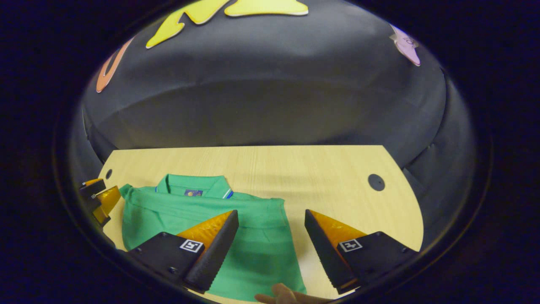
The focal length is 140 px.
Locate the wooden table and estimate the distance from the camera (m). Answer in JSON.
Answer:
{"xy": [316, 173], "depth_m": 0.275}

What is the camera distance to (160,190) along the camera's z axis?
0.673 ft

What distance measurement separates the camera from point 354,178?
0.26 metres

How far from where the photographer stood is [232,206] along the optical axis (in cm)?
21.0

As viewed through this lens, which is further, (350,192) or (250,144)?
(250,144)

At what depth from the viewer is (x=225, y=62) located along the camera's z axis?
0.17 metres

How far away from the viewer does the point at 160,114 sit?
0.765 feet

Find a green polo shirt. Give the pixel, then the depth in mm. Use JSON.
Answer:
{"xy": [202, 211], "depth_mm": 193}

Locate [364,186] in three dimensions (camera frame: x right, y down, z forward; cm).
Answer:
(21.0, 7.8, 24.3)

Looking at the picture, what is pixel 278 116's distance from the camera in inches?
10.93

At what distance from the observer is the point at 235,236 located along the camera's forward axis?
0.547 ft

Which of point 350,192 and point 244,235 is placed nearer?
point 244,235

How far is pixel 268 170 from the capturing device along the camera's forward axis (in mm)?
281

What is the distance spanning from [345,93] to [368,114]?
10.3 cm

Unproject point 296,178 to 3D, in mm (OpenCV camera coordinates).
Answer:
(51, 53, 265)

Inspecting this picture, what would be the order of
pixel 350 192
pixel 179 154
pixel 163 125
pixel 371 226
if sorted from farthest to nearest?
1. pixel 179 154
2. pixel 163 125
3. pixel 350 192
4. pixel 371 226

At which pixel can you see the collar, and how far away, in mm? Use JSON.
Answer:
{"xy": [194, 185], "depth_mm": 233}

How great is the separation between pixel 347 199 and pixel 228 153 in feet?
0.95

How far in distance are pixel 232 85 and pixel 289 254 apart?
336mm

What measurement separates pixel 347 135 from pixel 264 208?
30.0 centimetres
